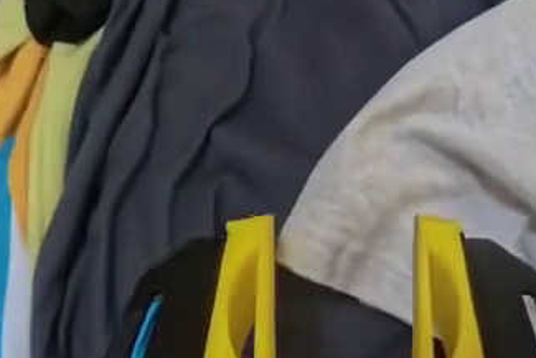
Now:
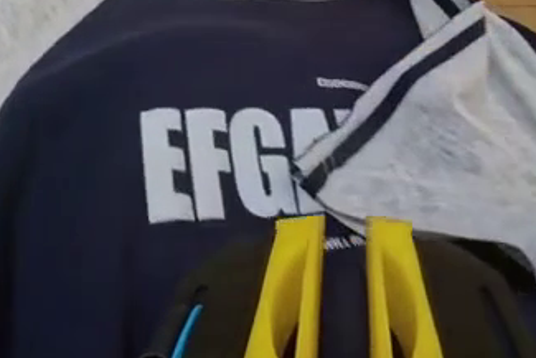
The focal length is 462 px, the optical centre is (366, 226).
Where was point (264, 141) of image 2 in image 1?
out of view
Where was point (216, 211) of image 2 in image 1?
out of view
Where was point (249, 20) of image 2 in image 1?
out of view
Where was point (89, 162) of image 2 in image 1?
out of view
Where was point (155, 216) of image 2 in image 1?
out of view
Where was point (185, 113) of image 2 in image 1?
out of view
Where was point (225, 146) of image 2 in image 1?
out of view
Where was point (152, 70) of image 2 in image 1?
out of view
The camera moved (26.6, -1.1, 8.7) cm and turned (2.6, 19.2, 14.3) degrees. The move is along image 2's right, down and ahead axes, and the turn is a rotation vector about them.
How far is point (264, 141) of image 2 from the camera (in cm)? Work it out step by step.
In image 1: out of view, so can't triangulate
Depth by eye ≈ 26.0 cm
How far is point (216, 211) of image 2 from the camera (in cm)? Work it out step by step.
In image 1: out of view, so can't triangulate
Depth by eye ≈ 23.2 cm
